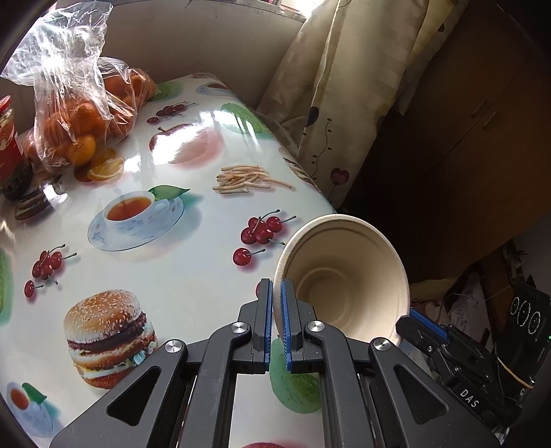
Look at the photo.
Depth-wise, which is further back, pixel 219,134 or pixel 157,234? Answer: Pixel 219,134, I'd say.
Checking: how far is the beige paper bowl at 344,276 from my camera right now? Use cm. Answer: 19.4 centimetres, roughly.
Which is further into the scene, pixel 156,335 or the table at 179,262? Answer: My answer is the table at 179,262.
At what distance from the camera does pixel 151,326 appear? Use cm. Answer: I'd estimate 14.3 centimetres.
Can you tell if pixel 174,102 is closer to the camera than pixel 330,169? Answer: yes
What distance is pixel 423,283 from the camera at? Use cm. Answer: Somewhere near 73.0 centimetres.
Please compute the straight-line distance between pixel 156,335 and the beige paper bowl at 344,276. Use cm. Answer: 17.9 centimetres or so.
